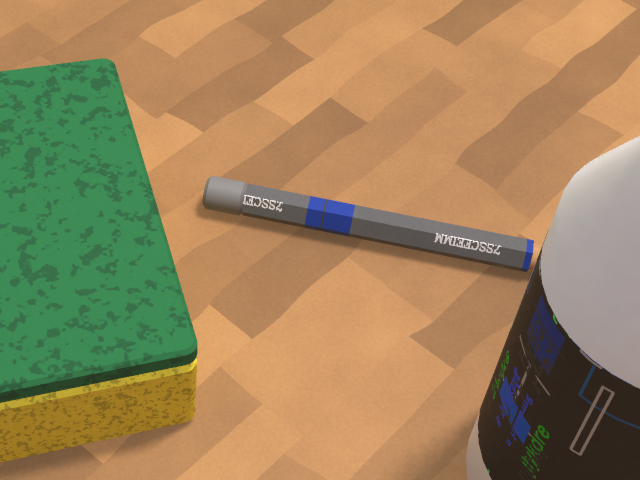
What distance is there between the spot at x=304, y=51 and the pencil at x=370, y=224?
8.4 cm
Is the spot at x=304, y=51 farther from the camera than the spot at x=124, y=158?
yep
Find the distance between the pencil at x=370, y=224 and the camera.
32.3 cm
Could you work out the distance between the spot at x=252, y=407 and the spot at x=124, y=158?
7.2 cm
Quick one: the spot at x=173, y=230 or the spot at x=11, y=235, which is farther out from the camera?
the spot at x=173, y=230
